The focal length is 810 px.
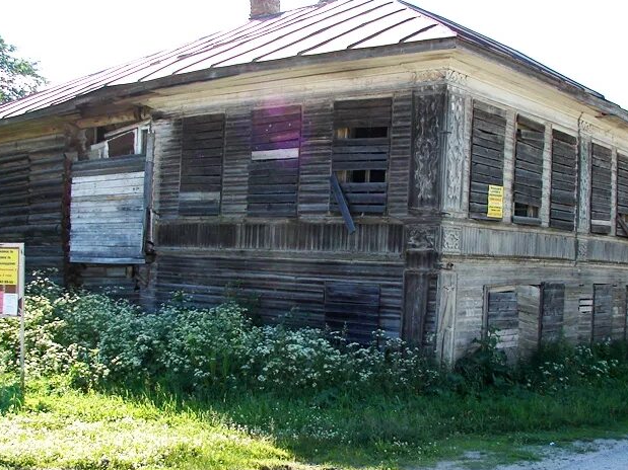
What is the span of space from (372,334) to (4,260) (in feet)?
16.1

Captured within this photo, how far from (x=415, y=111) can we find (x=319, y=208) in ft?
6.61

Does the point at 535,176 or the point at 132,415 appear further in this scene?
the point at 535,176

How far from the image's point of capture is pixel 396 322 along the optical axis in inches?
436

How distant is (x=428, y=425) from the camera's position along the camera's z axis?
329 inches

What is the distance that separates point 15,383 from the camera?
937cm

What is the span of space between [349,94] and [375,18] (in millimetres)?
1451

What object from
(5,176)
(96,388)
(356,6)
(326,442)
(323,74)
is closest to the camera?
(326,442)

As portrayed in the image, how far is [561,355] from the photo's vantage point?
484 inches

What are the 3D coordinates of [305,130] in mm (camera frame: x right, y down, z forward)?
(-121, -1565, 11981)

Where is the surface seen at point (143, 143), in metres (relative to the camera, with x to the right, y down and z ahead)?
(-2.99, -1.61, 14.11)

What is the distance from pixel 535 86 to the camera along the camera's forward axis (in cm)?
1214

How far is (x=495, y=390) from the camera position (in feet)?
34.6

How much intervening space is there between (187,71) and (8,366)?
5047 mm

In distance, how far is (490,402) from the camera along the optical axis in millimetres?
9740

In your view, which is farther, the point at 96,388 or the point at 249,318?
the point at 249,318

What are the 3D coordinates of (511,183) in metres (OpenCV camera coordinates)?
(3.00, -0.78, 12.21)

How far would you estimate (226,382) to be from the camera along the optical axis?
31.5ft

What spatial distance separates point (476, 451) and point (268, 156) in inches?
243

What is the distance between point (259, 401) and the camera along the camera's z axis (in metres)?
8.82

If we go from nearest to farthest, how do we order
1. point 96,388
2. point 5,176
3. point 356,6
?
1. point 96,388
2. point 356,6
3. point 5,176

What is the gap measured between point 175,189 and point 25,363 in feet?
13.8

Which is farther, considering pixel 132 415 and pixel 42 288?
pixel 42 288
